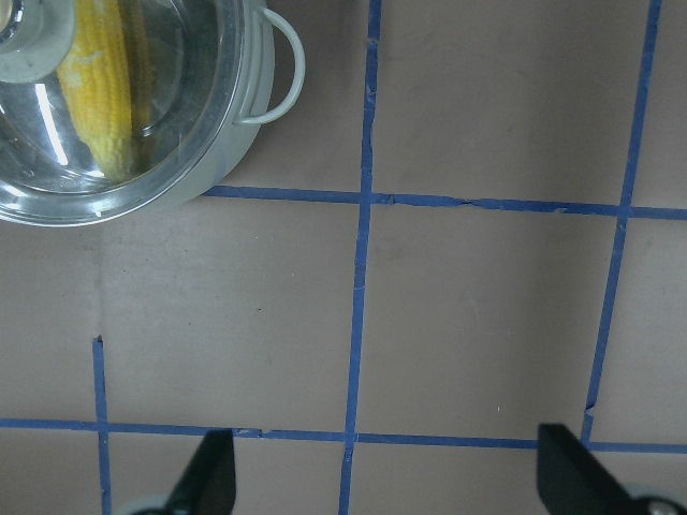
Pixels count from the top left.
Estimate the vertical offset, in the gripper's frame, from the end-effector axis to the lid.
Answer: Approximately 16.0 centimeters up.
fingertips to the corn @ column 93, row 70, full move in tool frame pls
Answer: 18.4 centimeters to the left, 16.9 centimeters up and 19.3 centimeters forward from the fingertips.
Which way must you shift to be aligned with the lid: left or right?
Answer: Hmm, left.
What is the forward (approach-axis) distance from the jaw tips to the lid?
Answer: Still 20.7 centimeters.
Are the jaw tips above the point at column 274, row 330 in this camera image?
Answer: No.
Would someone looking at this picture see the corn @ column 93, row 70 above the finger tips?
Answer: Yes.
